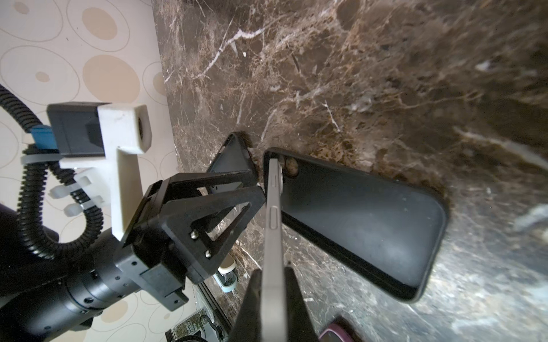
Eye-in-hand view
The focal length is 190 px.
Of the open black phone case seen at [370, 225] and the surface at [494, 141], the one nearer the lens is the surface at [494, 141].
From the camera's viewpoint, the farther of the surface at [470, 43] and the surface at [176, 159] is the surface at [176, 159].
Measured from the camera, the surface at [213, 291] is 0.489 m away.
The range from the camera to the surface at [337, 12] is 0.129 m.
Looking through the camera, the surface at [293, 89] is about 0.169 m away.
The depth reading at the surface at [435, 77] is 0.099 m.
